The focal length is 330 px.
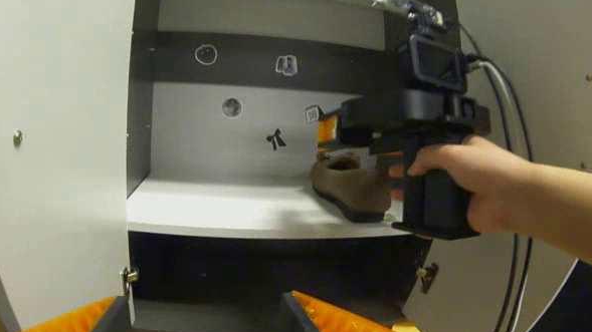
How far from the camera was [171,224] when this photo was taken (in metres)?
0.376

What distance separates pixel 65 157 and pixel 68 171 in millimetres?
13

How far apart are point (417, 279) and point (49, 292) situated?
1.733 ft

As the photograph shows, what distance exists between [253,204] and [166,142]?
0.251 m

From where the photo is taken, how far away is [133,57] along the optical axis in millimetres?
399

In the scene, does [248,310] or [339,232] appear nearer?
[339,232]

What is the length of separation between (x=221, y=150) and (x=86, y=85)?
42.6 cm

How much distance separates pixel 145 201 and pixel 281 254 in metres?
0.373

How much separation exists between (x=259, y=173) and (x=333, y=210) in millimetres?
219

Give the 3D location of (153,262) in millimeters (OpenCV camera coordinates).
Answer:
(-280, 232, 585)

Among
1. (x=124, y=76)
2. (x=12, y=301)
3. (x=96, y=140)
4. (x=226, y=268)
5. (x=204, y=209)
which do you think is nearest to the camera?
(x=12, y=301)

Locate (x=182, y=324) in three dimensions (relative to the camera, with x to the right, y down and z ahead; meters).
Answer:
(-0.157, 0.285, 0.422)

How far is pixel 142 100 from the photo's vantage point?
493mm

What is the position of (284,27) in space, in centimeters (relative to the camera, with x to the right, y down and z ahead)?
(-0.8, -32.6, 61.7)

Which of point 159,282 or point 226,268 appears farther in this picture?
point 226,268

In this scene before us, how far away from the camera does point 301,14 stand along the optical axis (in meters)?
0.619

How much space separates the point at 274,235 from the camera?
409 millimetres

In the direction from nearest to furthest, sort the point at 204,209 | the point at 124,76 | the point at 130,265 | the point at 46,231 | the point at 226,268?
1. the point at 46,231
2. the point at 124,76
3. the point at 130,265
4. the point at 204,209
5. the point at 226,268

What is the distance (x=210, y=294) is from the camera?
0.518 meters

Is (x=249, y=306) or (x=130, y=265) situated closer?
(x=130, y=265)

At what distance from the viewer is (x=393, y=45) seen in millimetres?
641

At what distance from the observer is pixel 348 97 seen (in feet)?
2.238

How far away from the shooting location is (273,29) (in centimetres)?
61.2
